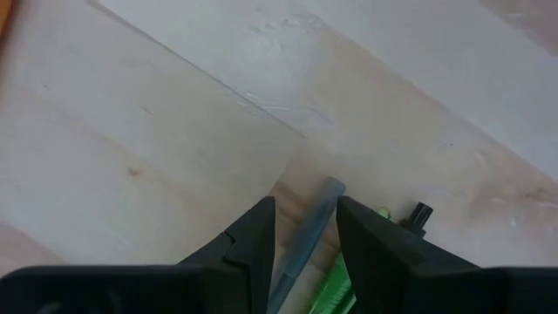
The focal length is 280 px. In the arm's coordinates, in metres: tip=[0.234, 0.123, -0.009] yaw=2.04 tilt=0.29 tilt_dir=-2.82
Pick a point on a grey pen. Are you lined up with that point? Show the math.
Grey pen: at (307, 234)
Going straight down, the gripper lands at: (305, 203)
Error right in the image ≈ 0.001 m
Error up in the image ≈ -0.013 m
Image right, in the arm's axes = (cos(yaw), sin(yaw)) = (cos(2.04), sin(2.04)) = (-0.452, 0.892)
Image up, in the arm's axes = (-sin(yaw), cos(yaw)) = (-0.892, -0.452)
Move = error right × image right + error up × image up = 0.001 × (-0.452, 0.892) + (-0.013) × (-0.892, -0.452) = (0.011, 0.007) m
New position = tip + move = (0.234, 0.123) + (0.011, 0.007) = (0.245, 0.130) m
Distance to move = √(0.011² + 0.007²) = 0.013 m
Lined up (within 0.02 m)? 0.013 < 0.02, so yes
